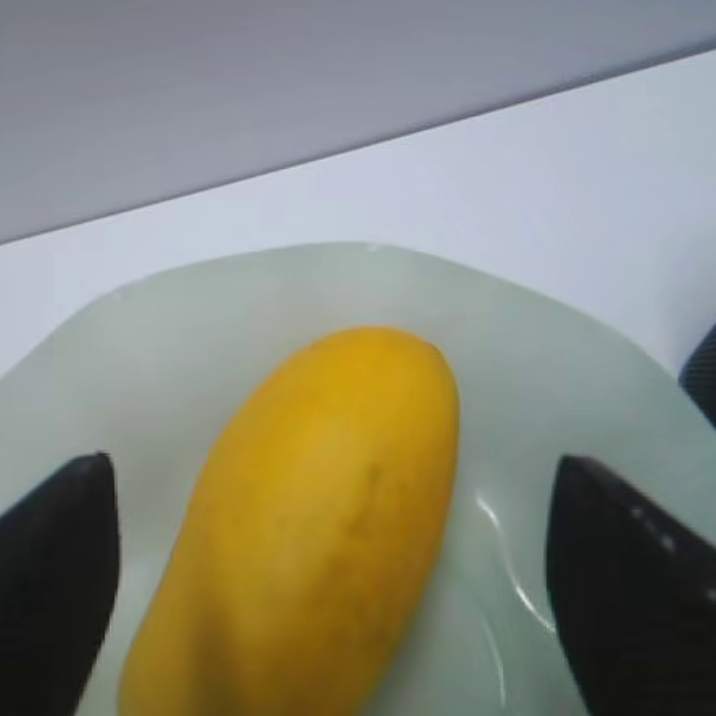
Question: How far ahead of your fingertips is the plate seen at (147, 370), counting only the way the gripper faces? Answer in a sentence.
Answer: The forward distance from the fingertips along the gripper's axis to the plate is 97 mm.

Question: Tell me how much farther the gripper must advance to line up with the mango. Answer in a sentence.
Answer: Projected onto the approach axis, the distance from the fingertips to the mango comes to 36 mm.

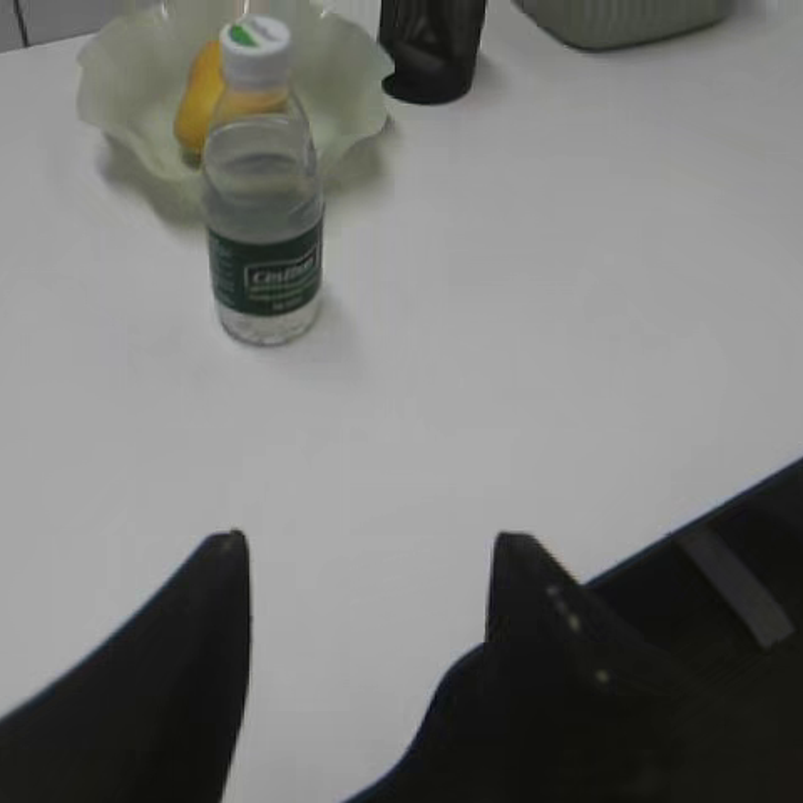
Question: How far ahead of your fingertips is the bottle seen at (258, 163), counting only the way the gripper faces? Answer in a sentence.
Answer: The forward distance from the fingertips along the gripper's axis to the bottle seen at (258, 163) is 289 mm.

